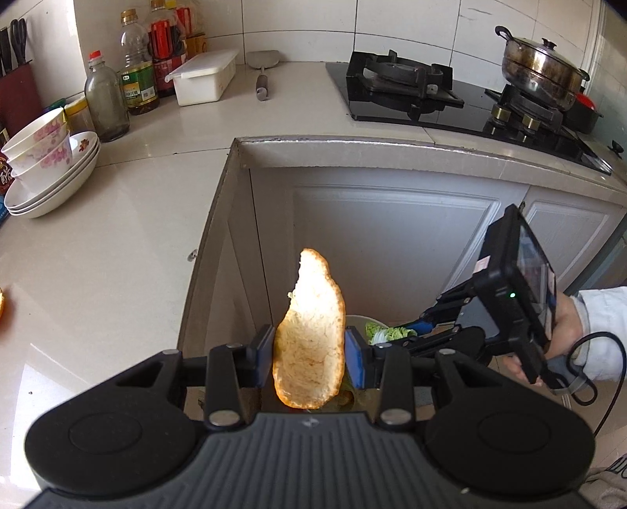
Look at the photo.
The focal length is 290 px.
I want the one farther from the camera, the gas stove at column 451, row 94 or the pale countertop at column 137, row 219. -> The gas stove.
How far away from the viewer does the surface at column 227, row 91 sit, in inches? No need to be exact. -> 21in.
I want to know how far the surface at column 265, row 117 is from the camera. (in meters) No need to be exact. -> 0.42m.
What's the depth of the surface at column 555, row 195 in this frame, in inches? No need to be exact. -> 20in.
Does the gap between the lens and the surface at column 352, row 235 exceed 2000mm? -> Nope.
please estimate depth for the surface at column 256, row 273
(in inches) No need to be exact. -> 28in.
